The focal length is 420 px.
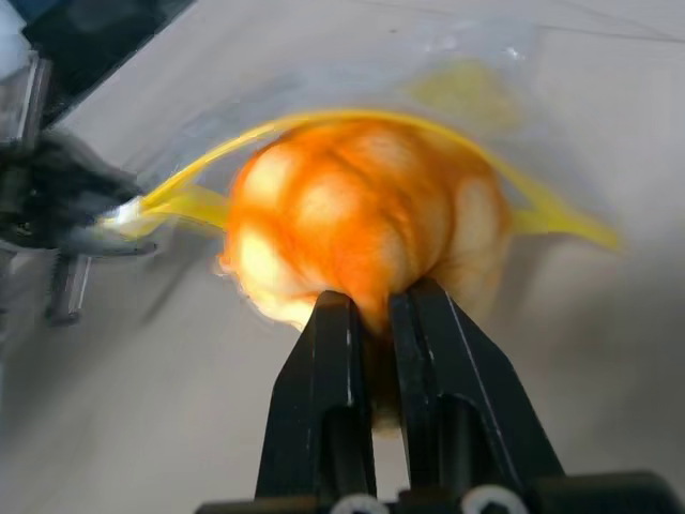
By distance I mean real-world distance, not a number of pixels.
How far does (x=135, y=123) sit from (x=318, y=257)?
14.93 inches

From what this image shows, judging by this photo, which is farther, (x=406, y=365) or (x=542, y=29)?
(x=542, y=29)

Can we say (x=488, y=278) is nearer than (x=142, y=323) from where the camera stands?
Yes

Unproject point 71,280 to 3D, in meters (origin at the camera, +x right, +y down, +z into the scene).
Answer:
(-0.124, 0.010, 0.195)

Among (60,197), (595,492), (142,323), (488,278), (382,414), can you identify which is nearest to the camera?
(595,492)

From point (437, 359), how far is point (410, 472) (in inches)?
0.70

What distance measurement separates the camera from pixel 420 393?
6.3cm

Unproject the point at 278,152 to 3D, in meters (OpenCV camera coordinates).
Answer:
(-0.013, -0.023, 0.094)

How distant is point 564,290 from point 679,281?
0.030 metres

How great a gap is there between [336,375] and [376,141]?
0.049 m

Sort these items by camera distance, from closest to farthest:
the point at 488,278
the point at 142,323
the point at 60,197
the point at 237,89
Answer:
the point at 488,278
the point at 60,197
the point at 142,323
the point at 237,89

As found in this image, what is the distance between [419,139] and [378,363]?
47mm

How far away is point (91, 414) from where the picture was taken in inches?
8.08

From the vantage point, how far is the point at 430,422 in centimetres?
6.2

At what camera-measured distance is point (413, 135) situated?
0.090m

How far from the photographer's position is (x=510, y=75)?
199 mm

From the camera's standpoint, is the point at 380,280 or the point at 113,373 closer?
the point at 380,280

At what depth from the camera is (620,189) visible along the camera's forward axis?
0.469 ft

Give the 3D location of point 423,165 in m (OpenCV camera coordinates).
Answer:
(0.018, -0.019, 0.088)

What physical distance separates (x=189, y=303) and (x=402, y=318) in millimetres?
168

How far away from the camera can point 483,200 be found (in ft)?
0.315

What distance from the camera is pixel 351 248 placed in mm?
78

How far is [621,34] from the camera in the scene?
0.183 metres
